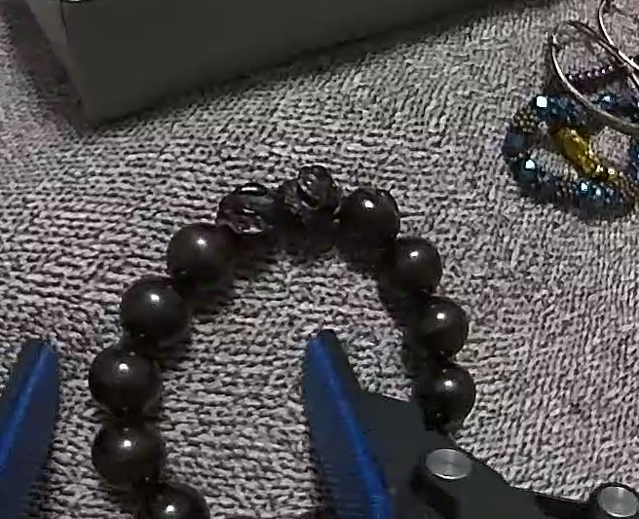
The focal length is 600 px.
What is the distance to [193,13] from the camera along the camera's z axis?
128 millimetres

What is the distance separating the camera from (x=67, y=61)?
0.125m

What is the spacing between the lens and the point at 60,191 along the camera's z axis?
0.128m

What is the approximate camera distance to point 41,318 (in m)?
0.114

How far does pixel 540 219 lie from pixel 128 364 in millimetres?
114

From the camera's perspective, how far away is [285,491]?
0.116 m

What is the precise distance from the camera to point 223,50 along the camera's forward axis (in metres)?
0.141

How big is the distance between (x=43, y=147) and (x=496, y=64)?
13.2cm

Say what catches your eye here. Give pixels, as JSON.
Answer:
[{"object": "dark bead bracelet", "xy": [151, 311]}]

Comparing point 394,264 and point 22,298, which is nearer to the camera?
point 22,298

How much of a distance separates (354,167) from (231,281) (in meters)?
0.042

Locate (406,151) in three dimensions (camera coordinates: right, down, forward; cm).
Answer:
(2.3, -2.7, 15.1)

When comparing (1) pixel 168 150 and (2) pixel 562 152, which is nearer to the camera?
(1) pixel 168 150

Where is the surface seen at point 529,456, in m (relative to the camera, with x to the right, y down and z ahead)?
(0.051, 0.046, 0.130)

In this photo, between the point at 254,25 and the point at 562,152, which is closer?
the point at 254,25

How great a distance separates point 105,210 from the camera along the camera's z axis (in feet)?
0.418

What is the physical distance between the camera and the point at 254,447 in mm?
118

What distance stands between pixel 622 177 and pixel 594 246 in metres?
0.029
